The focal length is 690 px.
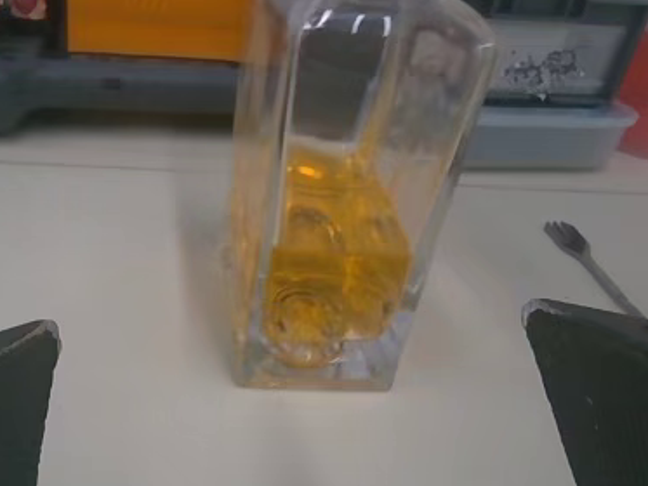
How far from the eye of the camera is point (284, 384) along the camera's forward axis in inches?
8.31

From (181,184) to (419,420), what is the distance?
0.169 metres

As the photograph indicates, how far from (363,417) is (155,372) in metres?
0.064

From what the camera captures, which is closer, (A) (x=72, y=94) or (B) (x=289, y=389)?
(B) (x=289, y=389)

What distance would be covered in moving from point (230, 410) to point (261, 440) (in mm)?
14

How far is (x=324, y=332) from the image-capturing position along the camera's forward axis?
0.212 meters

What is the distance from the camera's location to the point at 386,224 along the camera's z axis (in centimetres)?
20.5

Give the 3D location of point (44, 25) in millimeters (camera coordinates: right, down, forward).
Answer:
(-165, -129, 391)

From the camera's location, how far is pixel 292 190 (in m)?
0.197

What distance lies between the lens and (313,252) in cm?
20.4

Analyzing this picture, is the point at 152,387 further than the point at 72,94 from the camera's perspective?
No

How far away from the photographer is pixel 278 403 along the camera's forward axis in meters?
0.205

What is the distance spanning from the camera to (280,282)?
8.11 inches

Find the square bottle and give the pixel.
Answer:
[344, 150]

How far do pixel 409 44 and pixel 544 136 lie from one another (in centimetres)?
23.9

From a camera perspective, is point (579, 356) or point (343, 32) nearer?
point (579, 356)

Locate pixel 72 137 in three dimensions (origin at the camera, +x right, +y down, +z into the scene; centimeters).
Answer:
(-13.2, -5.5, 34.7)

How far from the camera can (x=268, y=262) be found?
0.668 ft
